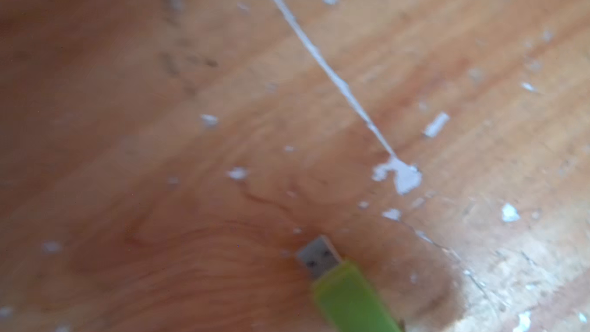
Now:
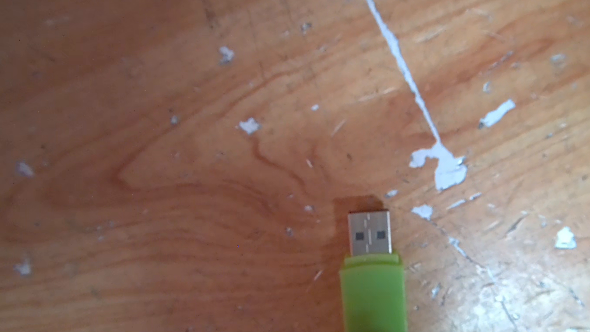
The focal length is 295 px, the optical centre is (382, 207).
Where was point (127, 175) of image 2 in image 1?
[141, 234]
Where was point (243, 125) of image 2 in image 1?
[232, 174]
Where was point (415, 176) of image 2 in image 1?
[380, 187]
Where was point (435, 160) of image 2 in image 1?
[394, 172]
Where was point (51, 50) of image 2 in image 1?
[61, 143]
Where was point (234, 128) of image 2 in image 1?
[224, 177]
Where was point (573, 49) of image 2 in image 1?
[485, 65]
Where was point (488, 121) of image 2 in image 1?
[430, 132]
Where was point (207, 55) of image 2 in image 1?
[194, 123]
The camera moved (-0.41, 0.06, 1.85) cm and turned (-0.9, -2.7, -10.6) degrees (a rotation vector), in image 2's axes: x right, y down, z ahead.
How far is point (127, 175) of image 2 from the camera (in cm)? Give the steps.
In image 1: (141, 234)
Lens distortion: small
Corrected for the turn = (141, 234) rotated by (0.9, 2.7, 10.6) degrees = (163, 187)
Shift in x = 163 - 127 = 36 px
Pixels from centre = 163 - 382 = -219 px
Depth = (focal length * move right - pixels from centre * move ahead) / shift = (295 * (-0.41) - (-219) * 1.85) / 36 = (-120.95 - (-405.15)) / 36 = 284.2 / 36 = 7.9 cm
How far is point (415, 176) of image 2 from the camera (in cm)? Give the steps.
In image 1: (380, 187)
Lens distortion: small
Corrected for the turn = (380, 187) rotated by (0.9, 2.7, 10.6) degrees = (398, 184)
Shift in x = 398 - 415 = -17 px
Pixels from centre = 398 - 382 = 16 px
Depth = (focal length * move right - pixels from centre * move ahead) / shift = (295 * (-0.41) - 16 * 1.85) / (-17) = (-120.95 - 29.6) / (-17) = -150.55 / (-17) = 8.9 cm
